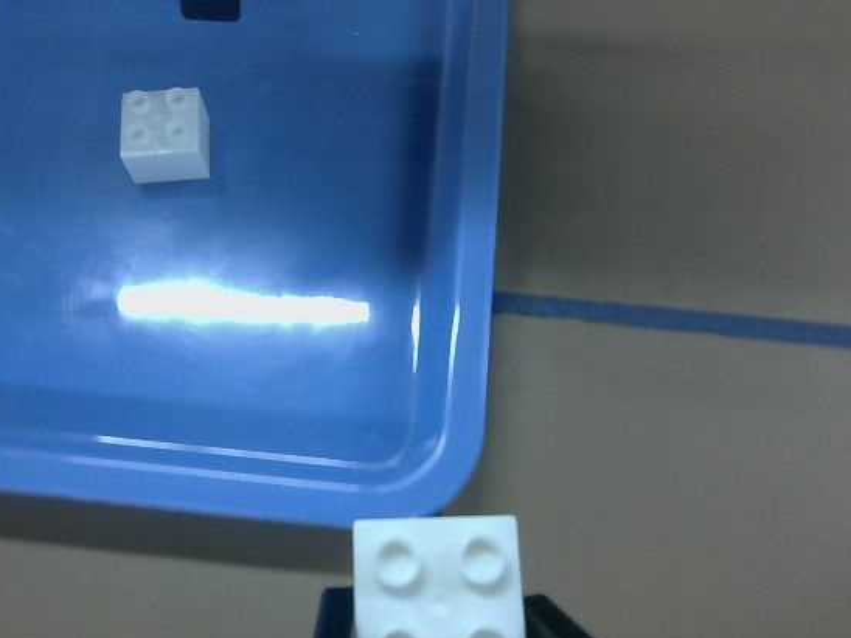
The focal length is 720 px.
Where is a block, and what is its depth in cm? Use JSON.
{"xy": [437, 581], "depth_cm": 13.6}
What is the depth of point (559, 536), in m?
0.261
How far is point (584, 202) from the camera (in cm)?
30.5
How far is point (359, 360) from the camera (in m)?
0.281
